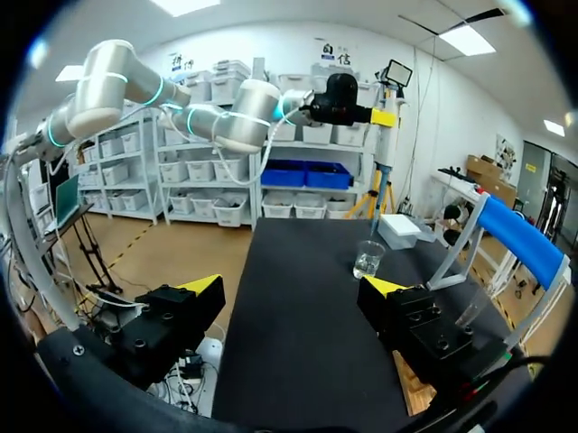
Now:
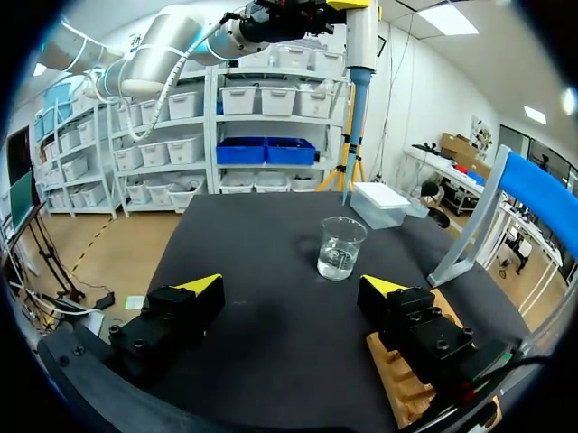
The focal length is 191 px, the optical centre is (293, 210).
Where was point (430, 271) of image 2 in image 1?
[428, 279]
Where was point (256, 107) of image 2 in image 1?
[297, 135]
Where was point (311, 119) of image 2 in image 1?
[346, 147]
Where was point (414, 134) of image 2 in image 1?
[441, 159]
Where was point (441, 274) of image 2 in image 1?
[435, 282]
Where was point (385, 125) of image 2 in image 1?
[413, 152]
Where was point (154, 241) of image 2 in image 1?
[197, 249]
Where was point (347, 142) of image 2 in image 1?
[378, 169]
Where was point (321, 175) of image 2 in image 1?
[354, 198]
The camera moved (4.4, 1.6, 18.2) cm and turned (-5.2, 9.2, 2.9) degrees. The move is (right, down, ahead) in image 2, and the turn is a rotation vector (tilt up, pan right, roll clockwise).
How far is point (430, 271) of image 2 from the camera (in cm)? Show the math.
In image 1: (428, 279)
Lens distortion: too large to triangulate
Depth by eye ≈ 28.9 cm
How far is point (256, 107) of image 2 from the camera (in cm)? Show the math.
In image 1: (297, 135)
Lens distortion: too large to triangulate
Depth by eye ≈ 144.5 cm
